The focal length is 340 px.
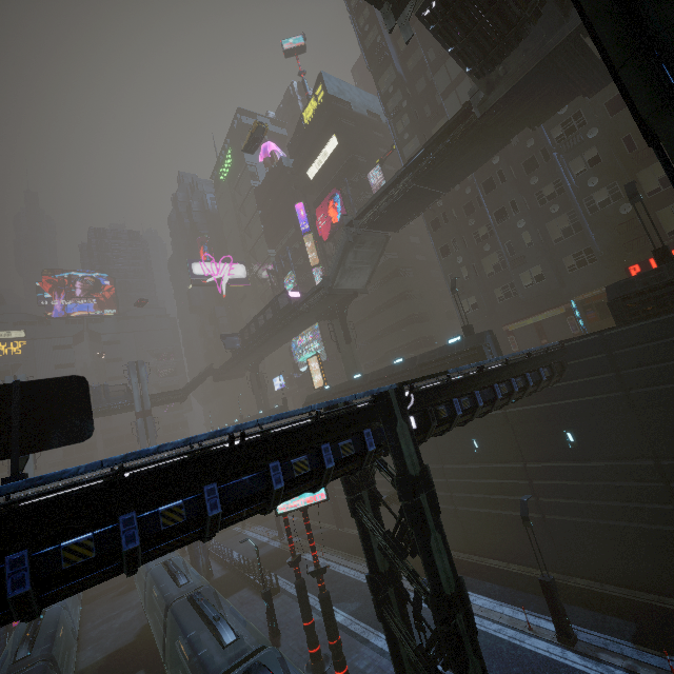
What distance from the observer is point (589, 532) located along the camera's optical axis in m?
17.2

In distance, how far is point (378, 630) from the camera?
18125 millimetres

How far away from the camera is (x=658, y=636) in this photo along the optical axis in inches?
526

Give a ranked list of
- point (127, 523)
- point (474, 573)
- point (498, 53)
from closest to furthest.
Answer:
point (127, 523)
point (498, 53)
point (474, 573)

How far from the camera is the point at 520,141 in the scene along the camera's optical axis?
28469 millimetres

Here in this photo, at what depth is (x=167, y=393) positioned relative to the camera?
56.0 m

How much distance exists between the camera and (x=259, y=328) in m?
47.9

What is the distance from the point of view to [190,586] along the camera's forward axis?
20.0 meters

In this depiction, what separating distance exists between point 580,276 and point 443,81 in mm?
22230

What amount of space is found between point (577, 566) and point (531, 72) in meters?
26.5

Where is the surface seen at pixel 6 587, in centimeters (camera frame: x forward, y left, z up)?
(459, 450, -341)

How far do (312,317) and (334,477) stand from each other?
33.8 meters

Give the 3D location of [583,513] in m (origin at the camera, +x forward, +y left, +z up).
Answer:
(17.33, -12.70, -9.07)

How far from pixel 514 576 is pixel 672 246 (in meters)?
23.0

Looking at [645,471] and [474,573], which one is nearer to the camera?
[645,471]

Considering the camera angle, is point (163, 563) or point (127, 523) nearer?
point (127, 523)

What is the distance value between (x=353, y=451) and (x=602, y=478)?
1555 centimetres

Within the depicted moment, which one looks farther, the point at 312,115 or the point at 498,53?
the point at 312,115

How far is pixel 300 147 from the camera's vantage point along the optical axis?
54094 millimetres

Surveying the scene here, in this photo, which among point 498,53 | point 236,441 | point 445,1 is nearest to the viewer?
point 236,441

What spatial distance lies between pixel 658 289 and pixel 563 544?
46.1 feet

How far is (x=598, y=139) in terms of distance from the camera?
23.2 meters

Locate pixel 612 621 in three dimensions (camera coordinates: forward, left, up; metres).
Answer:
(14.62, -11.95, -12.36)
